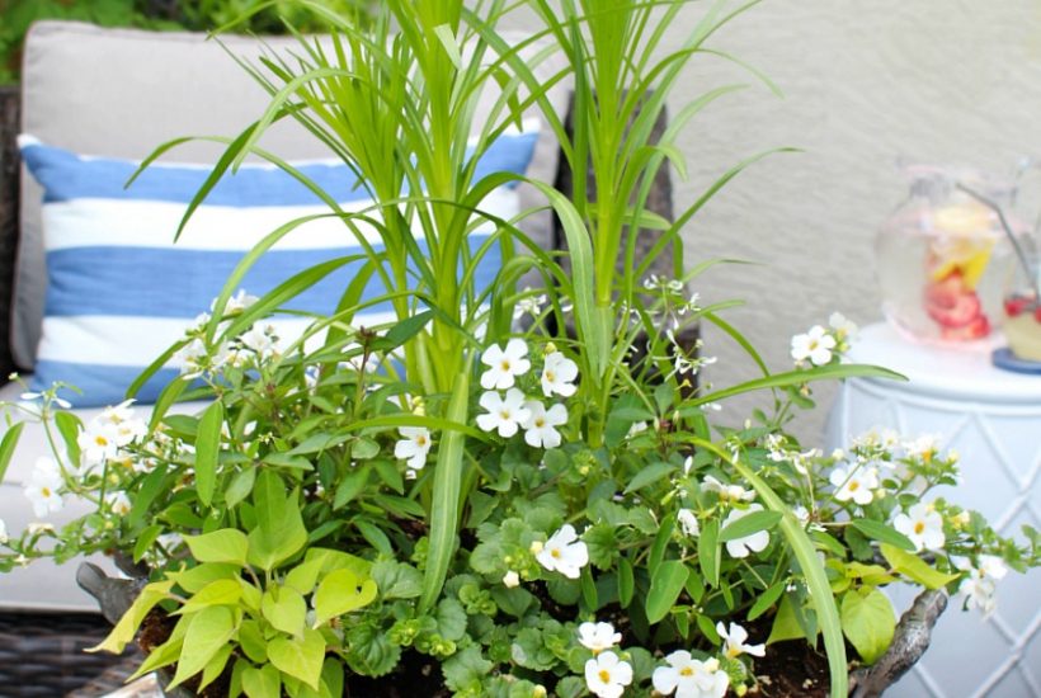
Query: Let me know the depth of the blue and white striped pillow seen at (183, 276).
Result: 167 cm
Query: Let me know the depth of the point at (255, 174).
Result: 174 cm
Query: Let me know the depth of the white flower cluster seen at (517, 401).
Result: 91 cm
Query: Let me know the depth of the chartreuse leaf seen at (447, 495).
Result: 88 cm
Query: Let me know the depth of the point at (777, 353).
Result: 232 cm
Query: Let me know the depth of the point at (758, 65).
Result: 224 cm
Query: How far is the point at (901, 105) from where the picture was taken?
Result: 214 cm
